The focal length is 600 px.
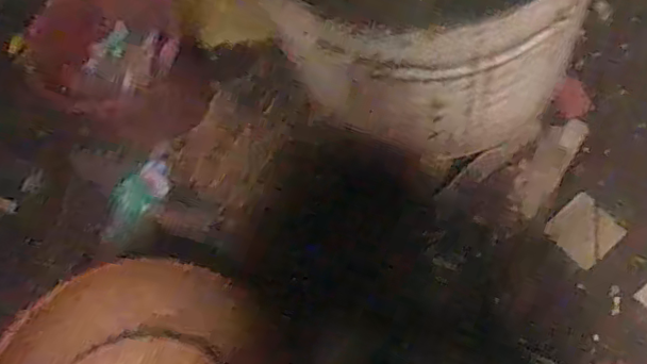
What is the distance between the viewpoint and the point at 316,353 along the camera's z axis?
134.9cm

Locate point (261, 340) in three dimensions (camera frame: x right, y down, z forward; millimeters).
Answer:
(-129, 350, 1359)

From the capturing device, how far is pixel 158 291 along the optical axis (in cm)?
120.6

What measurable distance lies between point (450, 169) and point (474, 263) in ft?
0.799

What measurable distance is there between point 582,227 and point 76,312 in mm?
1012

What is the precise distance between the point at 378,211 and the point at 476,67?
51.3 centimetres

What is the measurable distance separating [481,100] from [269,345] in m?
0.734

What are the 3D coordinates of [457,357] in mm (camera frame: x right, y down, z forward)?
(302, 395, 1305)

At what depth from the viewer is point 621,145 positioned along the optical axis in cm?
127.5

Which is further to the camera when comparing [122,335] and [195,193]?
[195,193]

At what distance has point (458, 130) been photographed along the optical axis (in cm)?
99.3

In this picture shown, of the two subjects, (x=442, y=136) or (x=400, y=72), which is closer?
(x=400, y=72)

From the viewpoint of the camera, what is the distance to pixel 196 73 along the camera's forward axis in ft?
4.825

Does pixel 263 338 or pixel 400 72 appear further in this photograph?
pixel 263 338

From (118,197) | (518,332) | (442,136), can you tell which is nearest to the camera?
(442,136)

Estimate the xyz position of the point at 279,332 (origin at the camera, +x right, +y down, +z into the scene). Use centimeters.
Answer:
(-9.0, 33.4, 135.6)

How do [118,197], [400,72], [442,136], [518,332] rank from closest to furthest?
[400,72] < [442,136] < [518,332] < [118,197]

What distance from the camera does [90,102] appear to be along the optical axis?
4.480ft

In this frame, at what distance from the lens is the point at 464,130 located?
3.243 feet

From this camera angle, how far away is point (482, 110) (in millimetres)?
955

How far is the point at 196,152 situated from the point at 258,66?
0.772 ft

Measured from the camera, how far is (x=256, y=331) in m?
1.342

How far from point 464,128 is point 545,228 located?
421mm
